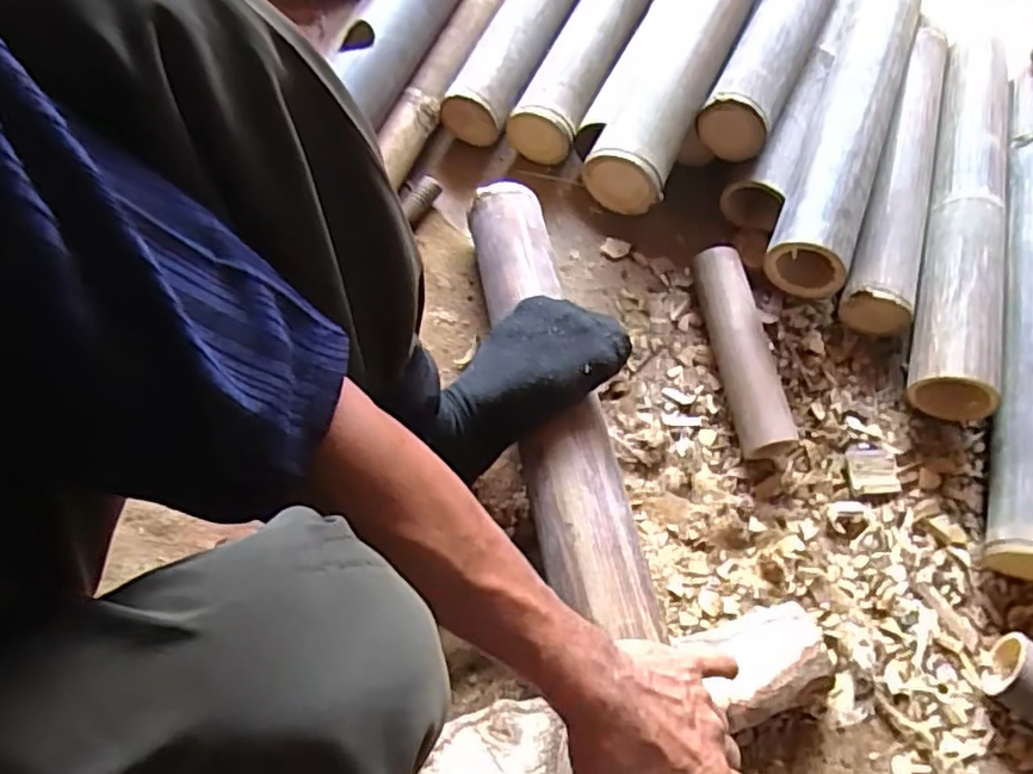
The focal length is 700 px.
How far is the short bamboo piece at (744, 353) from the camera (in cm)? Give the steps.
Edge pixels: (709, 248), (775, 460)
Real size ≈ 22.7 cm
Apparent size = √((775 − 709)² + (460 − 248)²) = 222 px
Distance from the camera = focal length × real size / apparent size = 700 × 22.7 / 222 = 71.6 cm
